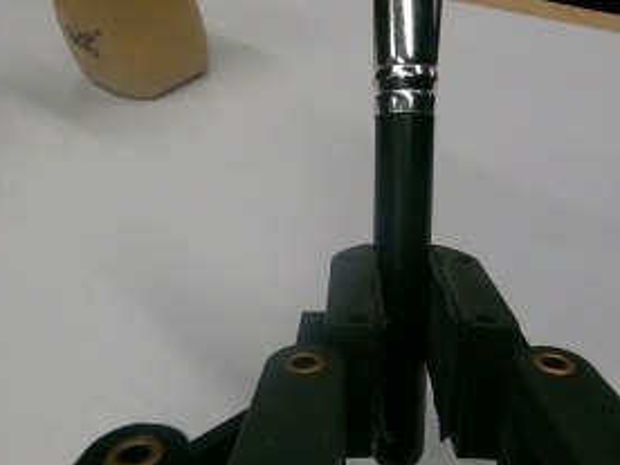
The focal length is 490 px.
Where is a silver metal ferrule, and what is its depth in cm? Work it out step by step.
Pixel: (414, 95)
Edge pixels: (376, 57), (436, 57)
Span in the image = 436 - 376 = 60 px
Real span ≈ 1.0 cm
Depth = focal length * real span / span in the image = 490 * 1.0 / 60 = 8.2 cm
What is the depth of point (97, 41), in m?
0.26
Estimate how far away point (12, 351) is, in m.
0.17
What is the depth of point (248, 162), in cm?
23.9
